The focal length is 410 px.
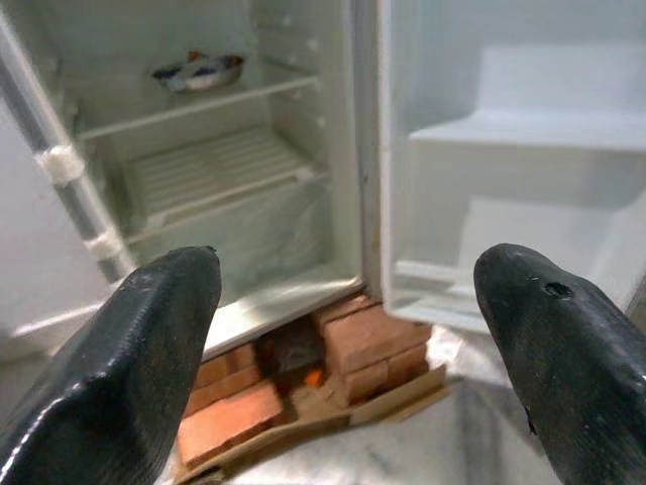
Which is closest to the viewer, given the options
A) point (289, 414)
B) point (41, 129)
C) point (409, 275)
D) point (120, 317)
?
point (120, 317)

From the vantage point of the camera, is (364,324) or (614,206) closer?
(614,206)

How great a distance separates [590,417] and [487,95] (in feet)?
1.699

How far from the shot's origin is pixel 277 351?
0.995 meters

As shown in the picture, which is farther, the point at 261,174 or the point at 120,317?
the point at 261,174

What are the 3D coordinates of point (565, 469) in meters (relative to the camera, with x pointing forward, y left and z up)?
(0.069, -0.041, -0.039)

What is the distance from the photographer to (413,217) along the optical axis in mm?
640

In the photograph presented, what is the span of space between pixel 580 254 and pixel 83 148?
71.4cm

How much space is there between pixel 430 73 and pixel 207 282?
501 millimetres

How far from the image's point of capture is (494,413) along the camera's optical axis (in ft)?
2.840

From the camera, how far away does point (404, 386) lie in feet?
2.809

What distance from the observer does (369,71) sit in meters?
0.551

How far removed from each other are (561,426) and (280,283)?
808 mm

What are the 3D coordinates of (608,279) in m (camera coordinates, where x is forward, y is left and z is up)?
(0.566, -0.396, -0.054)

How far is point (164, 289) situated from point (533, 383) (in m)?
0.071

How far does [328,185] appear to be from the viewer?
79.9 cm

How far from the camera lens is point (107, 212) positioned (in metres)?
0.569

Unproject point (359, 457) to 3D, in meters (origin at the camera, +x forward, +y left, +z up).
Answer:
(0.819, -0.070, -0.436)

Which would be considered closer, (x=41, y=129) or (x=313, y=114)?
(x=41, y=129)

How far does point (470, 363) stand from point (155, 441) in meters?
0.998

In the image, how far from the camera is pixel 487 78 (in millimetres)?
497

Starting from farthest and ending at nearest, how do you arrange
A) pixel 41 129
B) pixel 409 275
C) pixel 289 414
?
pixel 289 414 → pixel 409 275 → pixel 41 129

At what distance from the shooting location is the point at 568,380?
2.64 inches
